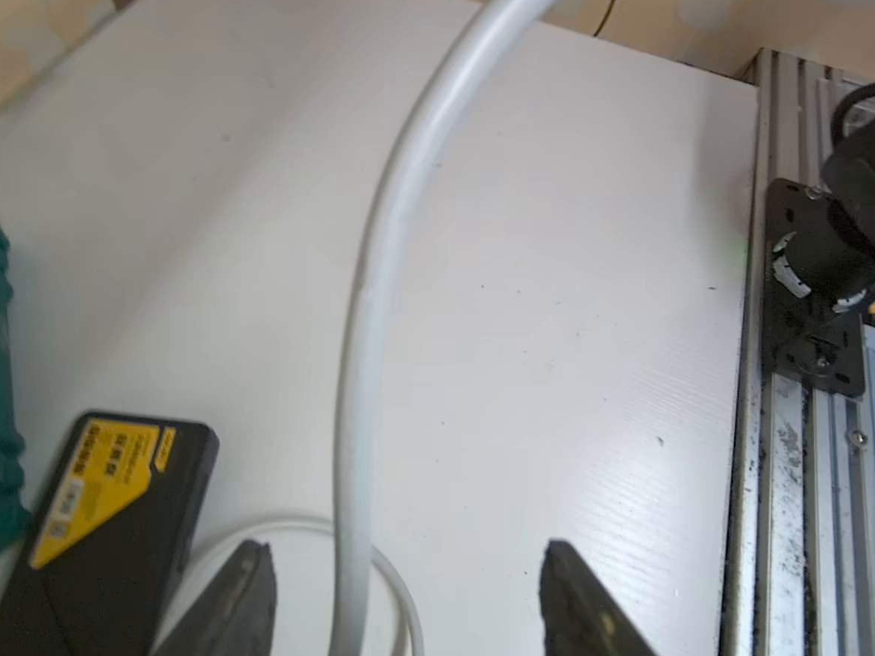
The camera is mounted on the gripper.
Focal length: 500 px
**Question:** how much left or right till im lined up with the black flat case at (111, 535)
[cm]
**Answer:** left: 17.0 cm

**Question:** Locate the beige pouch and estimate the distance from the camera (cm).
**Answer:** I'd need a view that shows the beige pouch, and this one doesn't.

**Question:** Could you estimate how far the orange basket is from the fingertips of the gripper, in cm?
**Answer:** This image doesn't seem to have an orange basket in it.

